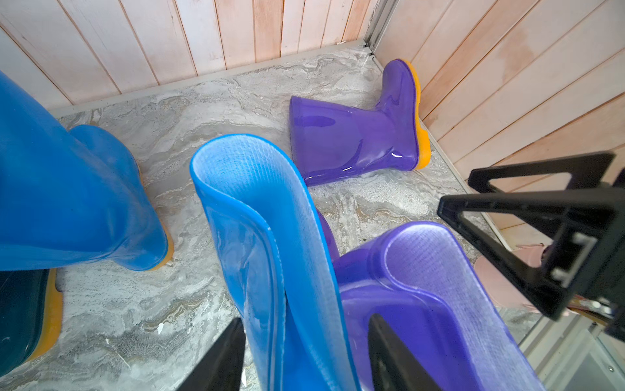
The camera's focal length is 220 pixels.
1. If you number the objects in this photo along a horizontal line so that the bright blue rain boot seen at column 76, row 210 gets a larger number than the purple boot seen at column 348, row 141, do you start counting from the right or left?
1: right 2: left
1
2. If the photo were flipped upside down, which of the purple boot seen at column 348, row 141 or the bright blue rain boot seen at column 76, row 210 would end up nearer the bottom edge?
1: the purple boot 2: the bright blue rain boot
1
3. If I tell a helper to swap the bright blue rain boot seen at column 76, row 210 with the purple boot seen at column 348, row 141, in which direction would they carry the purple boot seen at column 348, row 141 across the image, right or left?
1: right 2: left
2
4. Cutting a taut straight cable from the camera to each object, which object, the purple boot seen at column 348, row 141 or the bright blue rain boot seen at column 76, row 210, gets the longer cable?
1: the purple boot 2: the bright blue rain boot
1
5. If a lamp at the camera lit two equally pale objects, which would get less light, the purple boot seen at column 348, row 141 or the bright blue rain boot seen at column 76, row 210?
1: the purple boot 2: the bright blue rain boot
1
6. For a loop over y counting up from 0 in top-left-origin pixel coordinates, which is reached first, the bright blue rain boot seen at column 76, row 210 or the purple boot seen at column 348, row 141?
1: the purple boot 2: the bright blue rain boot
1
